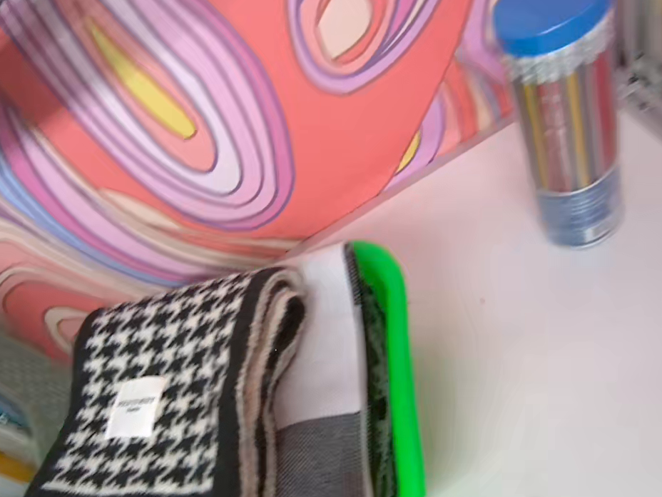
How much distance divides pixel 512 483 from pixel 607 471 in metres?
0.07

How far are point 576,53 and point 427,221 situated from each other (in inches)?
9.97

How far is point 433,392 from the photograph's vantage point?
1.385ft

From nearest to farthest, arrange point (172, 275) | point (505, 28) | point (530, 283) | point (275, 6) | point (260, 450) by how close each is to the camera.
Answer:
point (260, 450), point (505, 28), point (530, 283), point (275, 6), point (172, 275)

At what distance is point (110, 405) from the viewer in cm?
36.3

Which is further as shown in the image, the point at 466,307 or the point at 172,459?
the point at 466,307

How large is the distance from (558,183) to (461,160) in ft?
0.65

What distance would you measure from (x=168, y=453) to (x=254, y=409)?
0.07m

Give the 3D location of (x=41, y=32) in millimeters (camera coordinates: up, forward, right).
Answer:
(180, 454, -264)

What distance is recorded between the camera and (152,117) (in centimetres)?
51.9

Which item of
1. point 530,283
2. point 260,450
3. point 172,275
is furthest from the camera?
point 172,275

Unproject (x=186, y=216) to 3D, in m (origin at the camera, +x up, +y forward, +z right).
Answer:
(0.033, 0.595, -0.178)

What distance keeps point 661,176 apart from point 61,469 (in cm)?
56.0

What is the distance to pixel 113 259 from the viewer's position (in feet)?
1.99

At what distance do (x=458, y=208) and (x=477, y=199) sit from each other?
2.2 centimetres

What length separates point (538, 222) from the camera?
47.8 centimetres

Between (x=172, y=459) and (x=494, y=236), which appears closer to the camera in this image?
(x=172, y=459)

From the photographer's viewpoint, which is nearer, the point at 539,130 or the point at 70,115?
the point at 539,130

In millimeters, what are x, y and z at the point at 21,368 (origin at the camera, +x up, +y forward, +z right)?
(-146, 598, -399)

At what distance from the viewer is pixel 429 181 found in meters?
0.58

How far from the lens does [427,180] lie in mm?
584

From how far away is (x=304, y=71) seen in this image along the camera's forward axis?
1.727 feet

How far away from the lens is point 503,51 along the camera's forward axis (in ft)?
1.09
